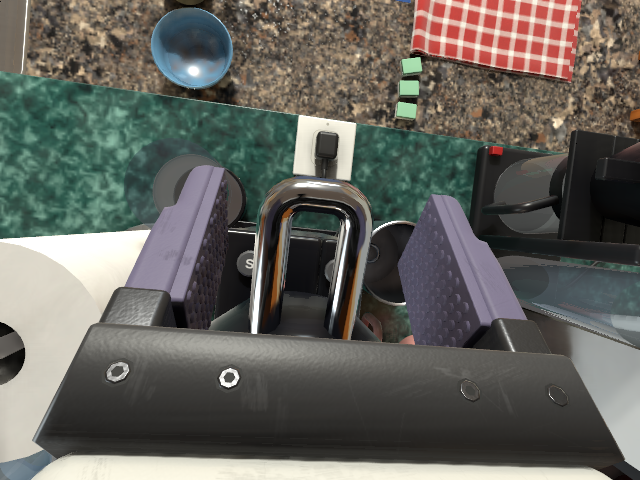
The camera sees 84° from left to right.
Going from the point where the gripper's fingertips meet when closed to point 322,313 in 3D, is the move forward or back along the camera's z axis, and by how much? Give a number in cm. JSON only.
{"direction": "forward", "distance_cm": 5.5}

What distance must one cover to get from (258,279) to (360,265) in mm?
45

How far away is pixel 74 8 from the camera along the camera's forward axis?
0.581m

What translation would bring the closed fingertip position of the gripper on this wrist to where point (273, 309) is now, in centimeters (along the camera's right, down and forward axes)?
(-2.2, 3.8, 2.9)

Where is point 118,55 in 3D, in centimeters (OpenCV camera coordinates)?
(-33.7, -30.9, 59.3)

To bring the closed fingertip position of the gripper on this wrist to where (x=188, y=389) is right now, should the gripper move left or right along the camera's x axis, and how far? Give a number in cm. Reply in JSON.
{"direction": "left", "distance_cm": 2.2}

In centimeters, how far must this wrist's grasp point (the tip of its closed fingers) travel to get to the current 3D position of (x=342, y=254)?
2.8

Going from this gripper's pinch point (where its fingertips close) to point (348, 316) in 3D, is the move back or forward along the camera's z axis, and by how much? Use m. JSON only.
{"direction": "forward", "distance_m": 0.032}

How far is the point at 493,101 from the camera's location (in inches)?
26.62

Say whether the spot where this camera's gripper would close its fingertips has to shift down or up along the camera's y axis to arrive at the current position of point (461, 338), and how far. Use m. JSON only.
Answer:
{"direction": "down", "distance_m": 0.032}

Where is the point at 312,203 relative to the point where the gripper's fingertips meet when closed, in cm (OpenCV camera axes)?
(-0.4, -0.8, 1.3)

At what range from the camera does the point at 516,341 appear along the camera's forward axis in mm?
81

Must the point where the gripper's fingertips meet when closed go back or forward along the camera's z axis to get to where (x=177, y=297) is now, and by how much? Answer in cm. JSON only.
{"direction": "back", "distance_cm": 5.4}

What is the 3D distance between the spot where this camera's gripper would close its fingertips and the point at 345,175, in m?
0.389

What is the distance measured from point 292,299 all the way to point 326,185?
8.2cm

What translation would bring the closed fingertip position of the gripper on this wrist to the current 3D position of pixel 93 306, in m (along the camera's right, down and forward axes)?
(-0.136, 0.046, 0.080)

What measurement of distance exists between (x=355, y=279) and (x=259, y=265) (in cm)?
4.3

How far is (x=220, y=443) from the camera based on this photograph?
0.173ft

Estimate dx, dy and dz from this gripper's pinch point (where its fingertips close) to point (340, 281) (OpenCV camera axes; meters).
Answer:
(0.008, 0.025, 0.027)

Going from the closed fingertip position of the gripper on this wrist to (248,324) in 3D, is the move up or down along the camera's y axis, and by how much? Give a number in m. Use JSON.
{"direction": "down", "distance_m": 0.047}
